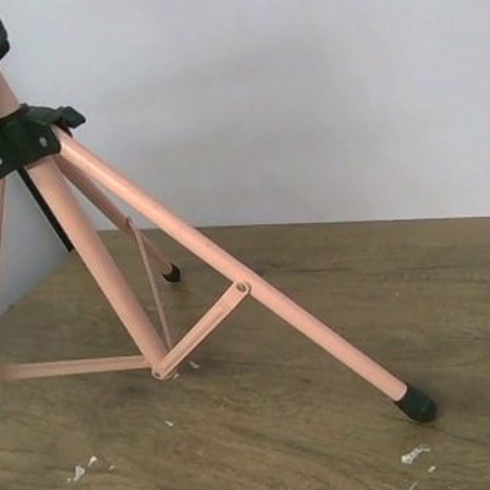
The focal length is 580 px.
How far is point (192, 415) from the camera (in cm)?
49.7
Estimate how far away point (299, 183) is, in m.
0.65
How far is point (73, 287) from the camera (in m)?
0.78
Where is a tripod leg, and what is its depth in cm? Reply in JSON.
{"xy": [416, 404], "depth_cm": 39.1}
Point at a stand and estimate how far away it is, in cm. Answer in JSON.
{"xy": [27, 137], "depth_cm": 35.7}
